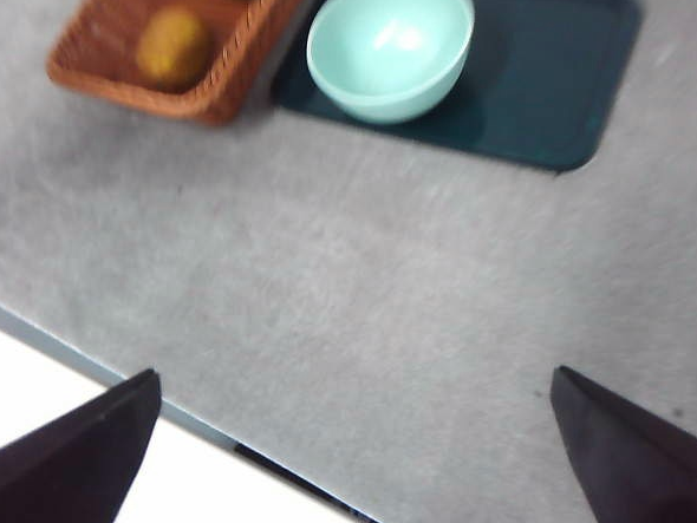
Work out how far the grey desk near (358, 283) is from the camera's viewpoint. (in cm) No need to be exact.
38 centimetres

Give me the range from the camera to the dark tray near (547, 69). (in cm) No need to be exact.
39 centimetres

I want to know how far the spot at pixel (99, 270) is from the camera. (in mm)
445 millimetres

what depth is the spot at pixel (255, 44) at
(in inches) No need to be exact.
17 inches

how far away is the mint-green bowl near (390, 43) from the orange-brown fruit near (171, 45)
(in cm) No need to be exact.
18 centimetres

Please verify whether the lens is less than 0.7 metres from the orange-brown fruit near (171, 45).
yes

